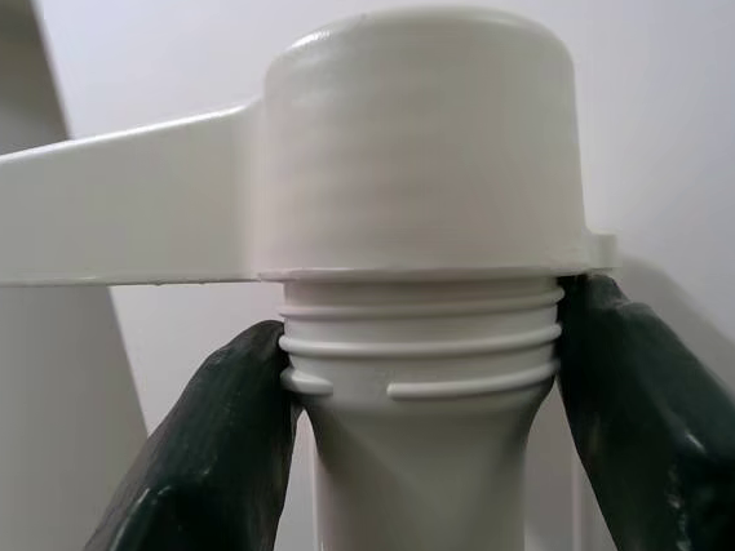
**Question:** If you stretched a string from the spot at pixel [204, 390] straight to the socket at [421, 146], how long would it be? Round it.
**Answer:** Roughly 0.04 m in a straight line.

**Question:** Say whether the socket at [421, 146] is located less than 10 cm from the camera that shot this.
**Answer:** Yes

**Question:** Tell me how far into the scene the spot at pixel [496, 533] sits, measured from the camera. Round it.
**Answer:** Somewhere near 0.09 m.

